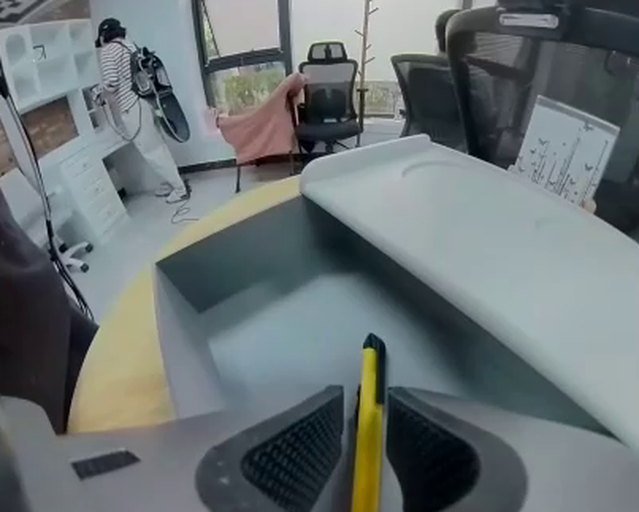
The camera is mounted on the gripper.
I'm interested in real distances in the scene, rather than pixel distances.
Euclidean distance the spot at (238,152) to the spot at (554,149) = 2.00 meters
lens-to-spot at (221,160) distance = 2.68 meters
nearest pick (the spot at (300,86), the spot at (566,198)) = The spot at (566,198)
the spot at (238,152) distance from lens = 1.82 meters
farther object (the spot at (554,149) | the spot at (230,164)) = The spot at (230,164)
